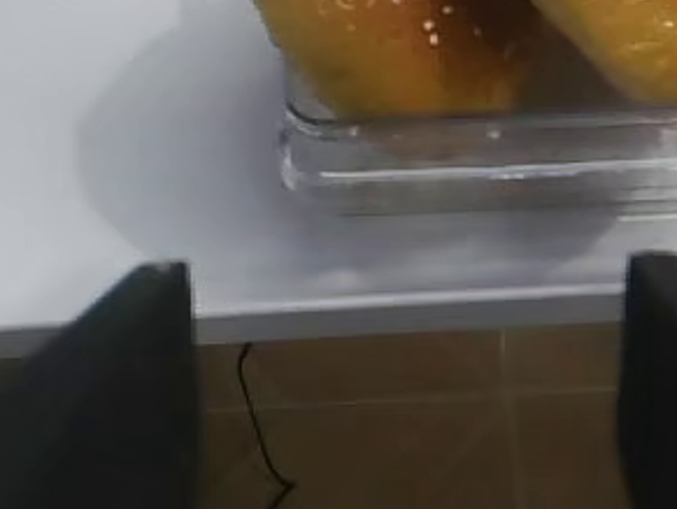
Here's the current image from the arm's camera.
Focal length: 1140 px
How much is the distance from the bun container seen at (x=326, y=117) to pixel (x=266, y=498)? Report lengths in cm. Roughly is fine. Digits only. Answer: 88
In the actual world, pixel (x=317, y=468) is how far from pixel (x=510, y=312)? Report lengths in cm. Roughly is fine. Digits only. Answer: 84
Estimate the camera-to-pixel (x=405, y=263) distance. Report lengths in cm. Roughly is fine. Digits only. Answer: 30
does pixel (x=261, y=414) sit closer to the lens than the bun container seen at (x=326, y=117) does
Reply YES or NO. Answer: NO
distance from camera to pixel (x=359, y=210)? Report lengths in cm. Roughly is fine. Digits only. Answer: 29
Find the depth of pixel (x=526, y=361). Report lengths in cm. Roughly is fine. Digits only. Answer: 115
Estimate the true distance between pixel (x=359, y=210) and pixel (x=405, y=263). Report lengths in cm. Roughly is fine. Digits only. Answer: 2
